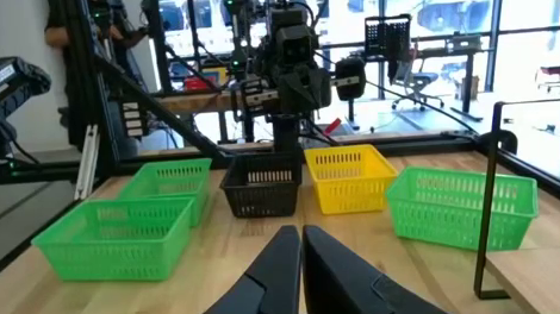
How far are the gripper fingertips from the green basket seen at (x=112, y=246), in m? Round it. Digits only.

0.36

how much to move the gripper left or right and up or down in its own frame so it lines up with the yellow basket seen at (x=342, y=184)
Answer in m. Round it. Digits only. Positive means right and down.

(0.08, 0.13)

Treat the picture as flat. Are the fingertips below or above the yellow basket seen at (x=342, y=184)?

below

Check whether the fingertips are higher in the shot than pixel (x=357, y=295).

yes

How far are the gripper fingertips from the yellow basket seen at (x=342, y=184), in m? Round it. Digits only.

0.43

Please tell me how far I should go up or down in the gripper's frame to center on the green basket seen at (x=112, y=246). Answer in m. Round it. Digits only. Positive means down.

0.15

